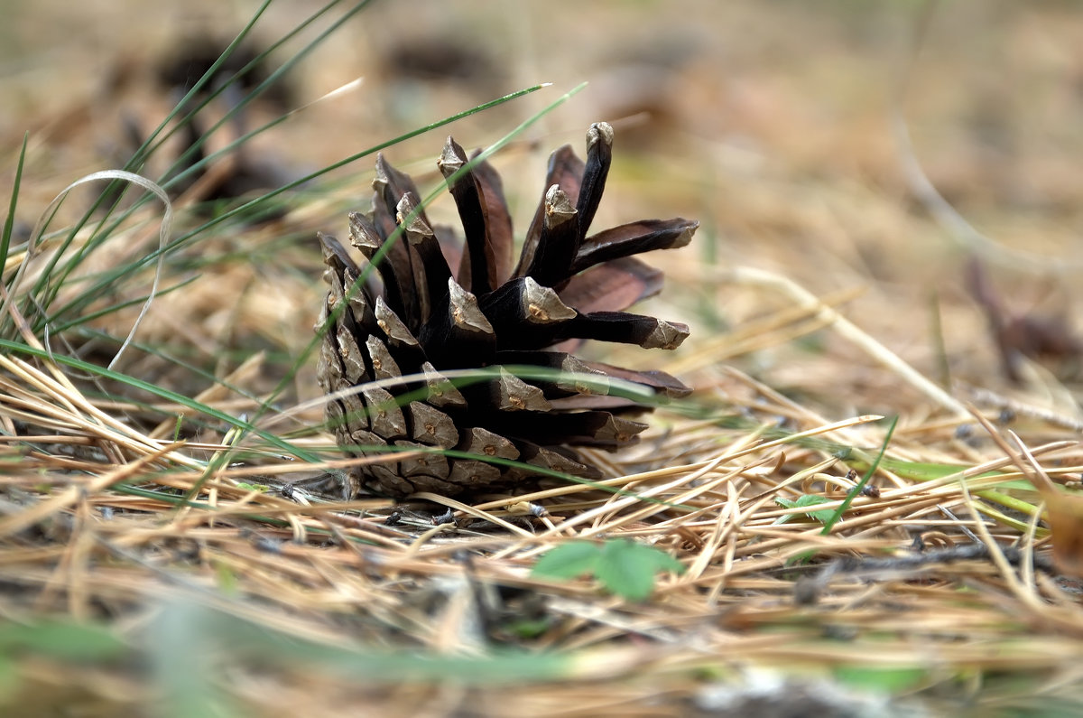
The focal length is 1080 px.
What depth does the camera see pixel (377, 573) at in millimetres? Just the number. 123
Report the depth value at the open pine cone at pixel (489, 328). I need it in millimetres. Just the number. 137
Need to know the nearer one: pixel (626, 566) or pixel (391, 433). pixel (626, 566)
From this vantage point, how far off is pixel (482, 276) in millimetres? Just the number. 146
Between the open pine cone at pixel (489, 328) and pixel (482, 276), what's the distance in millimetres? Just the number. 11
